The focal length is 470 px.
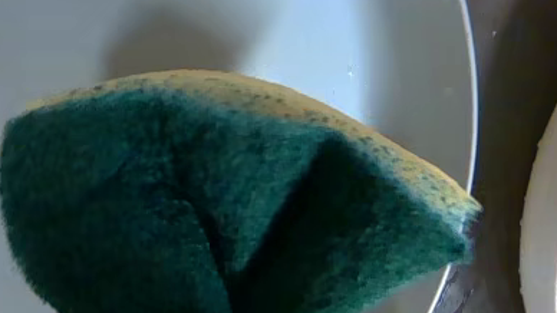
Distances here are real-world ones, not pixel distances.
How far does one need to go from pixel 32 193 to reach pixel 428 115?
105 mm

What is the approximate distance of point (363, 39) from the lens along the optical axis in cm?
12.3

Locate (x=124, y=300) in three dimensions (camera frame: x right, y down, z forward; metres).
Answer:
(-0.025, 0.023, 0.072)

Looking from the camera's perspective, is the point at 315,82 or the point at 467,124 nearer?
the point at 315,82

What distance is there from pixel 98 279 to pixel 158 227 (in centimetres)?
1.3

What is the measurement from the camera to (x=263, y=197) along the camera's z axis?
0.253ft

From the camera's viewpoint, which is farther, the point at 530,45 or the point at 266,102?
the point at 530,45

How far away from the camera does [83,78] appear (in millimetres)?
97

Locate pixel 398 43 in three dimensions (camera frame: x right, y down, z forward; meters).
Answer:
(0.031, -0.029, 0.127)

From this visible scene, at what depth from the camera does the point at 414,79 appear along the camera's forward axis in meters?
0.132

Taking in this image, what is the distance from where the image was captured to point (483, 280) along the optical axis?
159 mm

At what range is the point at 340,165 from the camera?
3.03 inches

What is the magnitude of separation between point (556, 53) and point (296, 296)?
0.119 metres

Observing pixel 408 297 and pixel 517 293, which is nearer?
pixel 408 297

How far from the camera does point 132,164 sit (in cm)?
7.3

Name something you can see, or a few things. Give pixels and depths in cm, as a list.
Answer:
- green-and-yellow sponge (224, 249): 7.8 cm

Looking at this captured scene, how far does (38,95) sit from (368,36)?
0.266ft

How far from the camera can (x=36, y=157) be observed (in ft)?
0.227
